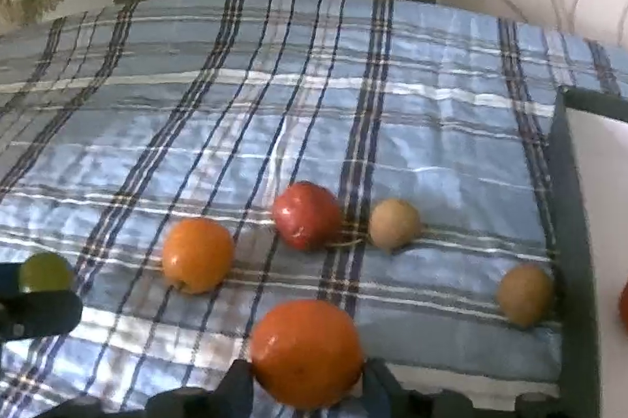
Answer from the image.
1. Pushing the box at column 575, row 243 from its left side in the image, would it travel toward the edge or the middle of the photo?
the edge
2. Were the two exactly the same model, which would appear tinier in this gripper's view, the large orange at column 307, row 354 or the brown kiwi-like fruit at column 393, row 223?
the brown kiwi-like fruit
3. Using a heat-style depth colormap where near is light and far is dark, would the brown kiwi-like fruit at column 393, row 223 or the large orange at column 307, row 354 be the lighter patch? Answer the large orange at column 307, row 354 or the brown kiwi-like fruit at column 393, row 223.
the large orange
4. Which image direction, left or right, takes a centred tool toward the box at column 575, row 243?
right
